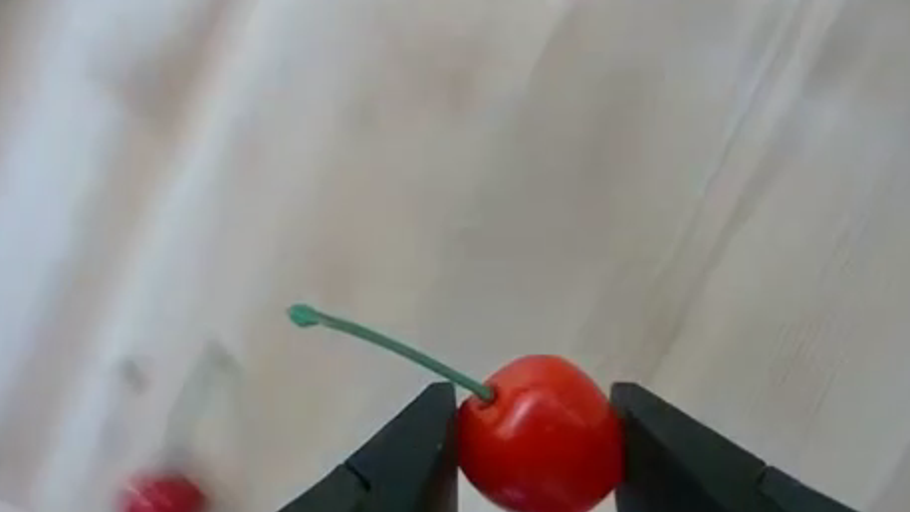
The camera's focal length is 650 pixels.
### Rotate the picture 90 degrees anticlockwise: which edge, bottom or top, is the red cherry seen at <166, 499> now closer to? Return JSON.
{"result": "bottom"}

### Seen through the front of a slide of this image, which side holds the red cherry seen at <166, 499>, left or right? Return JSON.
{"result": "left"}

